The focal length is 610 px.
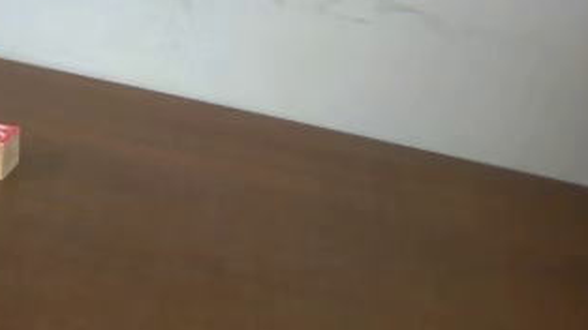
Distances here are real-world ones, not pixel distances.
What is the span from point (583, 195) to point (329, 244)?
334 mm

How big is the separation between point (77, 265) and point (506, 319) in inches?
11.28

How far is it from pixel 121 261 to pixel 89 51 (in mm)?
304

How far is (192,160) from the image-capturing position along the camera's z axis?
51.5cm

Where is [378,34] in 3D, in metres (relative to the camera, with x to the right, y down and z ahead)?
(0.078, -0.124, 0.599)

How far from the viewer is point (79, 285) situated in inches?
13.60

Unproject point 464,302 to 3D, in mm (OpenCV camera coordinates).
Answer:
(115, 95, 437)

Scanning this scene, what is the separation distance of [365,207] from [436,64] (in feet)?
0.589

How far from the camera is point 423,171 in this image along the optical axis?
2.010ft

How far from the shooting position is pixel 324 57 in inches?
23.99

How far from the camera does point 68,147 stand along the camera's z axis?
1.575ft

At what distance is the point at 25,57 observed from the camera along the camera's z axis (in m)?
0.602

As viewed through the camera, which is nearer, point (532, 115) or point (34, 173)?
point (34, 173)

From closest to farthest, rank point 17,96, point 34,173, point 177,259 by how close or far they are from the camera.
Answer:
1. point 177,259
2. point 34,173
3. point 17,96

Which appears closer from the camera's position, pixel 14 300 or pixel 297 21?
pixel 14 300

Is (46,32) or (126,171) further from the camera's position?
(46,32)

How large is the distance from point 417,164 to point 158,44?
0.283 metres

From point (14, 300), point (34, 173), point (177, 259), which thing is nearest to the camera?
point (14, 300)

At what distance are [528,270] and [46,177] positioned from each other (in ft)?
1.235

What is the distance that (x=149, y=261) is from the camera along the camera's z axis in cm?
38.4

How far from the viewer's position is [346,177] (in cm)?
55.9

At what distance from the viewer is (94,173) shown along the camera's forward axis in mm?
456

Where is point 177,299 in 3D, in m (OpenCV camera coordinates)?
(-0.070, 0.081, 0.359)
